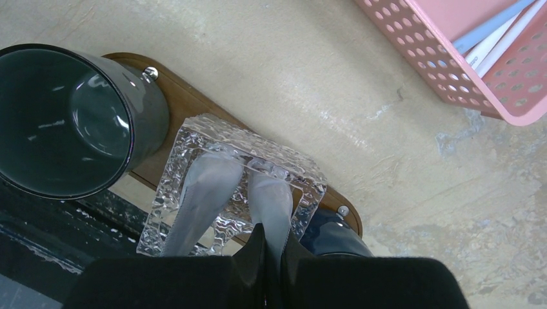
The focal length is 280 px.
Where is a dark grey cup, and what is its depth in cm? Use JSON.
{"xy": [84, 111], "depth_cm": 23.1}
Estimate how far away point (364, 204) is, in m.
0.309
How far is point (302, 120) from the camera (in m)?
0.281
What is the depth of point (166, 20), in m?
0.250
